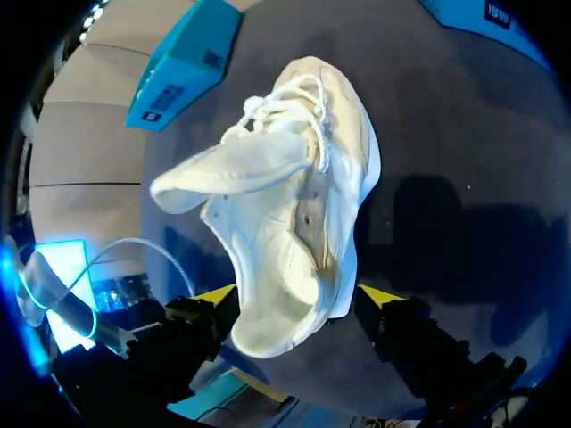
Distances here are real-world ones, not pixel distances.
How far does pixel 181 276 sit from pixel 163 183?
0.445 metres

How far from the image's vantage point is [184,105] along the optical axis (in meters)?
0.345

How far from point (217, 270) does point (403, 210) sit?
0.307 m

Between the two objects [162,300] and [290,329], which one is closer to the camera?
[290,329]

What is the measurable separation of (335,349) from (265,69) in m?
0.435

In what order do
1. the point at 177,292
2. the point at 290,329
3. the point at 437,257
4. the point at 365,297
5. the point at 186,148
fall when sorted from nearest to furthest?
1. the point at 365,297
2. the point at 290,329
3. the point at 437,257
4. the point at 186,148
5. the point at 177,292

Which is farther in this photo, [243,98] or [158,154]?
[158,154]

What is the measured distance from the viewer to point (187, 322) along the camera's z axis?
0.203 feet

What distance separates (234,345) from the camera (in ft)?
1.040

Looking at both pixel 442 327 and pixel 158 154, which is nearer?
pixel 442 327

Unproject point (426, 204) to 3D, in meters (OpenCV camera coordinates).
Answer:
(0.124, -0.014, 0.151)

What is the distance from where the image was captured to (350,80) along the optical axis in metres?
0.173

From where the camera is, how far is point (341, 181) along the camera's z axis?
0.432 ft

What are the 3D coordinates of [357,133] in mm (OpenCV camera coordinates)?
(47, -68, 133)

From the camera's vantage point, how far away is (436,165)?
14.1 centimetres

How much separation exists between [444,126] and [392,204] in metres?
0.106

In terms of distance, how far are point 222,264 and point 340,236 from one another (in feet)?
0.801

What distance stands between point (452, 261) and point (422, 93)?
0.180m

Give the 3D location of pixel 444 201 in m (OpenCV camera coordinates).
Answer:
(0.141, -0.018, 0.141)

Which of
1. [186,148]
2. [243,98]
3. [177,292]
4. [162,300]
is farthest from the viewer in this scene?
[162,300]

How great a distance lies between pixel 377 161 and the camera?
0.530 ft

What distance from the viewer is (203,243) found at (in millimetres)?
325

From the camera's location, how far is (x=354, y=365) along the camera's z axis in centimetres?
19.3
